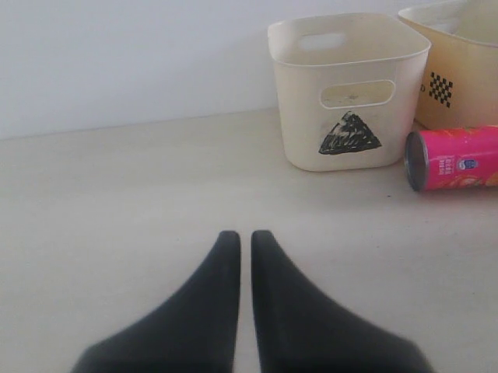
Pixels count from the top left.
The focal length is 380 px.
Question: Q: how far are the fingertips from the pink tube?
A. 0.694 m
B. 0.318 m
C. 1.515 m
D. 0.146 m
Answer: B.

